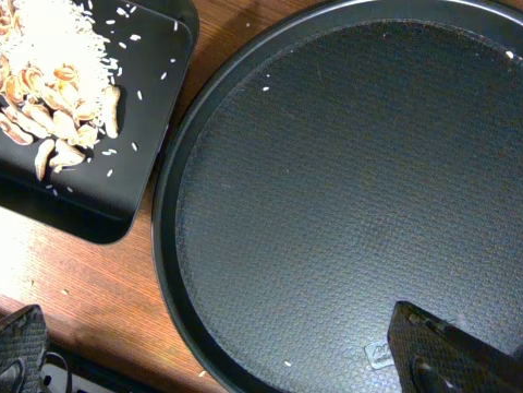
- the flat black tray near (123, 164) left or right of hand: Left.
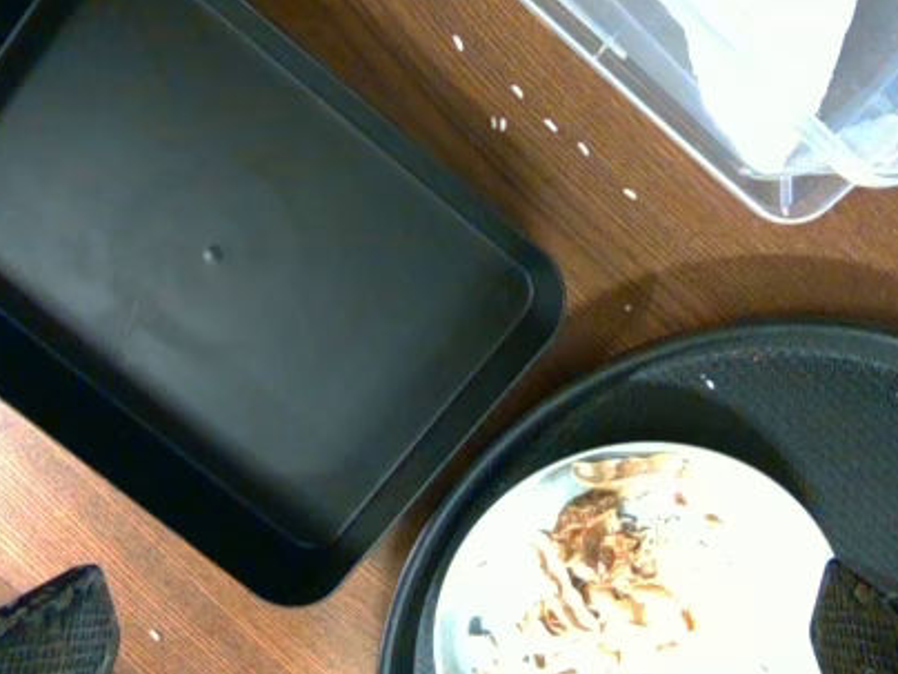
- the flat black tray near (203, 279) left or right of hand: Left.
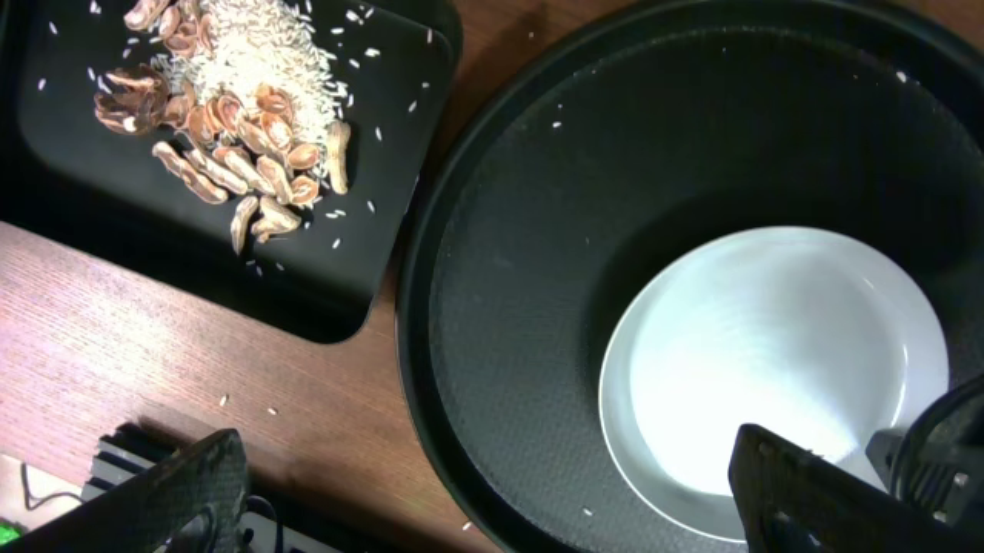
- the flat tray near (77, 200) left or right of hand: Left.
